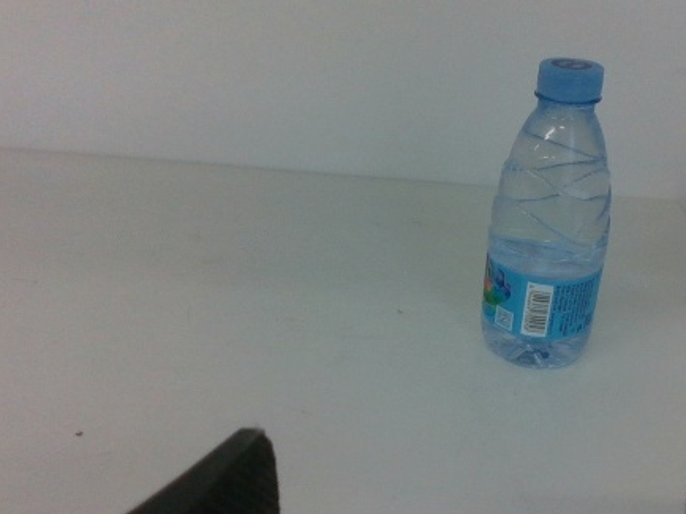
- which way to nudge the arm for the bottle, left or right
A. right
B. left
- A.
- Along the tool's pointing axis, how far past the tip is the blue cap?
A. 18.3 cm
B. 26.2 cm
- B.
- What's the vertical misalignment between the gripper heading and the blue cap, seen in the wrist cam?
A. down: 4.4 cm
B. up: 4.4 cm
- B.
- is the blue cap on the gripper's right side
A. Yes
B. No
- A.
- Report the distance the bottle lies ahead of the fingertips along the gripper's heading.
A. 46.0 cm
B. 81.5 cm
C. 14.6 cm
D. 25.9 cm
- D.
